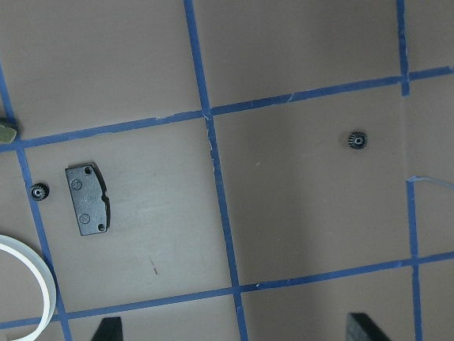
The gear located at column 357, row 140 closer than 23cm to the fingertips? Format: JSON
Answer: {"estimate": false}
